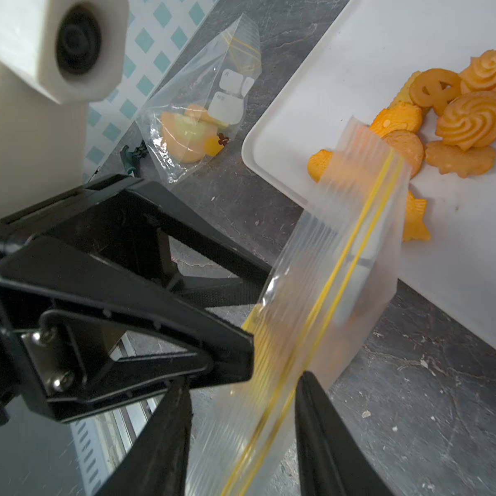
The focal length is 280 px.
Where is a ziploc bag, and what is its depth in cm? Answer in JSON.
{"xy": [189, 119], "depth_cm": 33.2}
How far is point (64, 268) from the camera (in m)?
0.090
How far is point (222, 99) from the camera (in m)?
0.314
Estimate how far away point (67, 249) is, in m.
0.094
